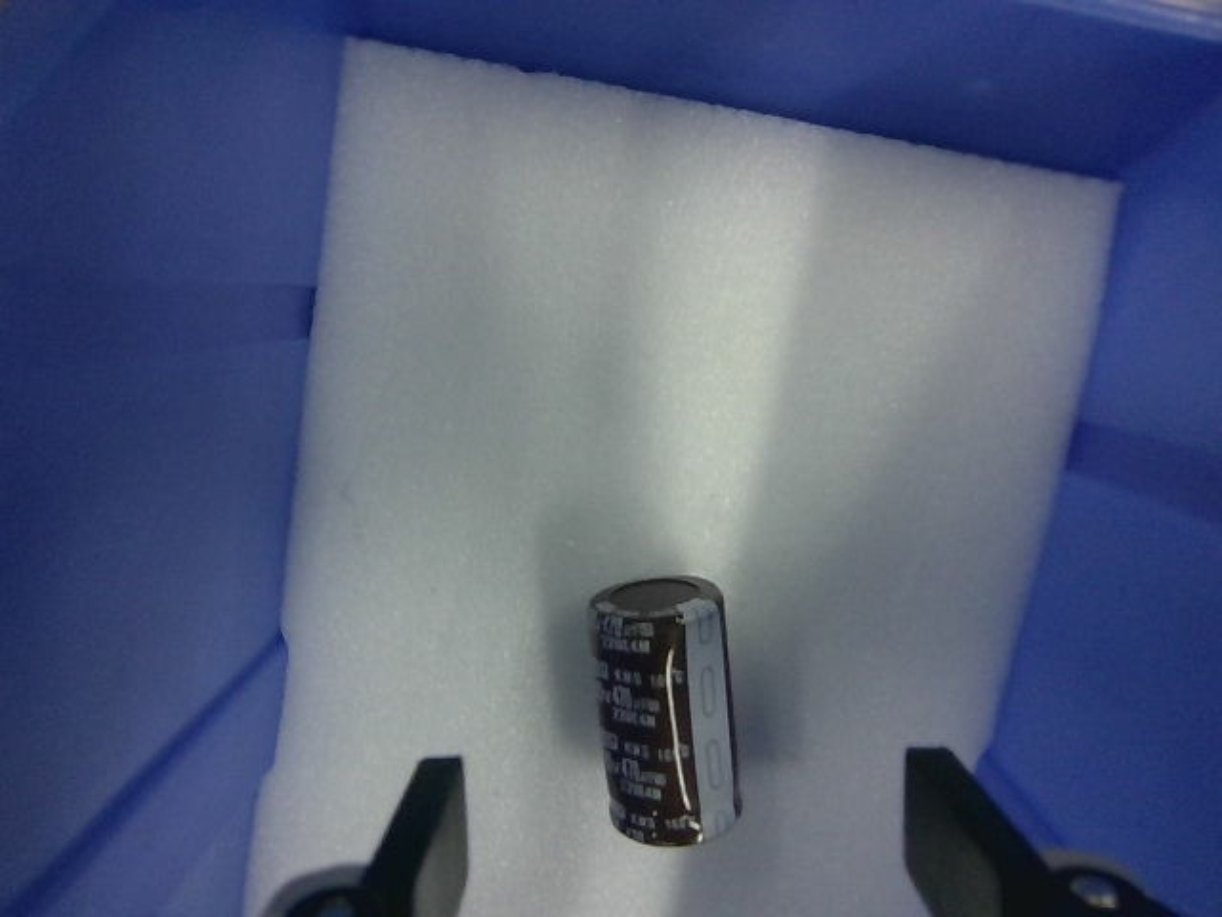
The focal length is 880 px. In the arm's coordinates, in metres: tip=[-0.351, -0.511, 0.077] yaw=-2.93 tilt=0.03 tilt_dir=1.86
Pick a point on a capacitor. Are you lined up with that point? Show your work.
Capacitor: pixel (655, 629)
Spot straight below the gripper: (669, 699)
Gap right in the picture ≈ -0.003 m
Gap up in the picture ≈ 0.016 m
Picture right, in the arm's axes = (cos(yaw), sin(yaw)) = (cos(-2.93), sin(-2.93)) = (-0.978, -0.210)
Picture up, in the arm's axes = (-sin(yaw), cos(yaw)) = (0.210, -0.978)
Move = gap right · picture right + gap up · picture up = -0.003 · (-0.978, -0.210) + 0.016 · (0.210, -0.978) = (0.006, -0.015) m
Goal = tip + move = (-0.351, -0.511) + (0.006, -0.015) = (-0.345, -0.526) m
Distance to move = √(0.006² + (-0.015)²) = 0.016 m
Lined up (within 0.02 m)? 0.016 < 0.02, so yes
